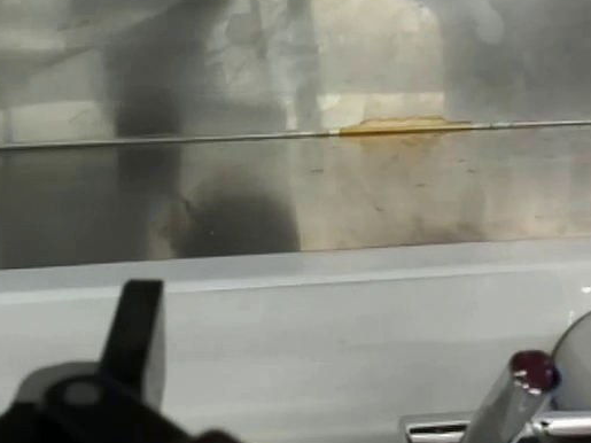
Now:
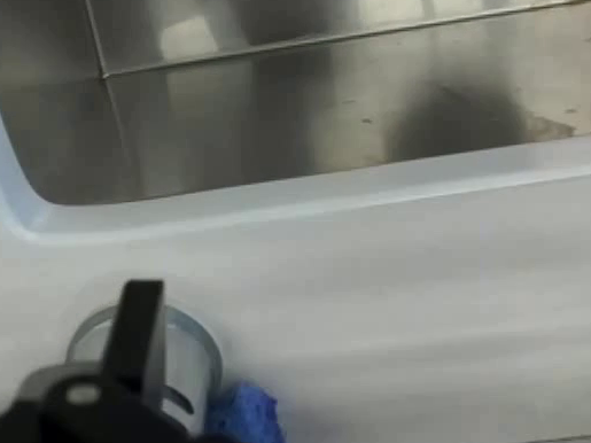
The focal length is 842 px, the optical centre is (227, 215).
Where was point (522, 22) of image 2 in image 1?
[269, 148]
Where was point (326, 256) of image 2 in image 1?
[45, 339]
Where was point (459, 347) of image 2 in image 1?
hidden
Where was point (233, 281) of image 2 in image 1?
out of view
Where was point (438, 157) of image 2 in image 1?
[150, 262]
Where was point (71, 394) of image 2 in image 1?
on the gripper
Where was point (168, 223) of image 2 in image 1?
out of view
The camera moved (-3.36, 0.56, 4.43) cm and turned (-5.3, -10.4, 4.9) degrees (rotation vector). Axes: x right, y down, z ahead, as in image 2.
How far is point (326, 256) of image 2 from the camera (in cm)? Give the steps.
In image 1: (45, 339)
Lens distortion: small
Without the rotation = (45, 339) rotated by (5.3, 10.4, -4.9) degrees = (209, 267)
Disparity in x = 209 - 326 = -117 px
Pixels from centre = 209 - 227 = -18 px
Depth = (focal length * move right - pixels from centre * move ahead) / disparity = (842 * (-3.36) - (-18) * 4.43) / (-117) = (-2829.12 - (-79.74)) / (-117) = -2749.38 / (-117) = 23.5 cm
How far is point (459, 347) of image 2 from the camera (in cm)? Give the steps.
In image 1: hidden, so can't triangulate
Estimated depth ≈ 24.5 cm
